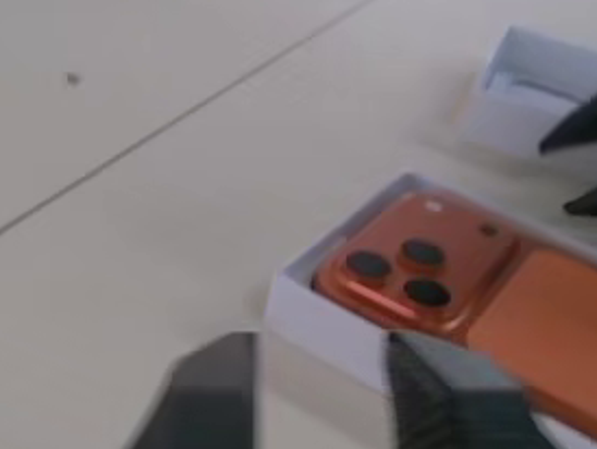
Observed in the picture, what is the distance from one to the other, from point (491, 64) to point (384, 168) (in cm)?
9.9

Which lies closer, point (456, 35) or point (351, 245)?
point (351, 245)

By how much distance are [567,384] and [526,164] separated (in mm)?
164

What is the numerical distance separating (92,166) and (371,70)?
17.4cm

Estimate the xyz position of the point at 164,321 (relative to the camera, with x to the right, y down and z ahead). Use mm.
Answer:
(-39, 28, 248)

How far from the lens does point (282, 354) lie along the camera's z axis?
24.6 centimetres

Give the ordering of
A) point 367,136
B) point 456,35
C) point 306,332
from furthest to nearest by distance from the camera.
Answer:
point 456,35
point 367,136
point 306,332

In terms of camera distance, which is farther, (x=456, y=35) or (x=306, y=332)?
(x=456, y=35)

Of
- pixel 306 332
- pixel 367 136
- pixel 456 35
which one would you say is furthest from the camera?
pixel 456 35

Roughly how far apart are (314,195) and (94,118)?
3.68 inches

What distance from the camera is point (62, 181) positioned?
299 millimetres

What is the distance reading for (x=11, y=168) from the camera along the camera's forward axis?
0.300m

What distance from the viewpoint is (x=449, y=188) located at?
307 mm

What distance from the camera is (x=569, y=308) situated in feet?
0.854

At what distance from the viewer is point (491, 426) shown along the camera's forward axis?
75mm

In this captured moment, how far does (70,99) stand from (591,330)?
0.219 metres

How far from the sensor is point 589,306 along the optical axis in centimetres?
26.4

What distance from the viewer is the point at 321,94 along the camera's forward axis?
0.400 m

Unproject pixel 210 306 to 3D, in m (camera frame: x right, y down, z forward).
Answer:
(-0.027, 0.025, 0.258)

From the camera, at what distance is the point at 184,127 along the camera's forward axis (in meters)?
0.349

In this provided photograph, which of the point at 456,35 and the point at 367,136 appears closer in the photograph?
the point at 367,136

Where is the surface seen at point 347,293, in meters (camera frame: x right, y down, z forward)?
(0.014, 0.020, 0.247)

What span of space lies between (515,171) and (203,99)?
134 millimetres
